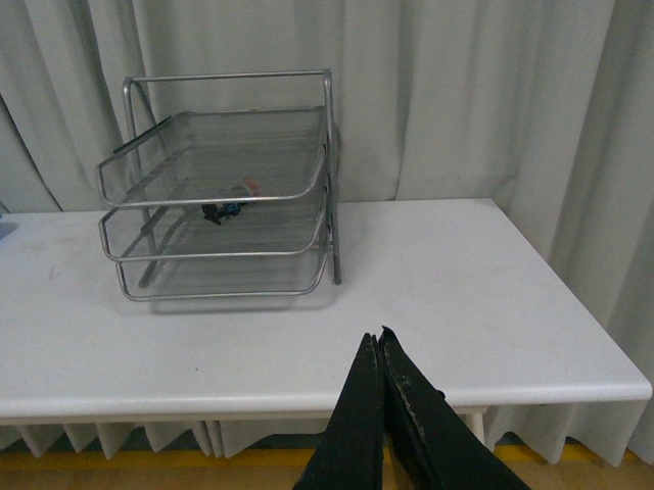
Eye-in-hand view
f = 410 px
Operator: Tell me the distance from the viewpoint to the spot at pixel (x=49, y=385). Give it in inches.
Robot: roughly 16.9 in
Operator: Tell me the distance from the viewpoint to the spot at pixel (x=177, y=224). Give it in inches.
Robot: roughly 27.6 in
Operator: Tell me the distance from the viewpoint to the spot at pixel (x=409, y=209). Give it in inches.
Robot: roughly 29.8 in
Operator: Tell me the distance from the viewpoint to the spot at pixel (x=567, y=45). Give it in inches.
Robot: roughly 23.4 in
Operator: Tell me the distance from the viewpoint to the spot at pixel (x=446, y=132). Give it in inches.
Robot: roughly 27.5 in
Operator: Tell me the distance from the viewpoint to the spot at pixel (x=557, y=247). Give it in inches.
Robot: roughly 30.6 in
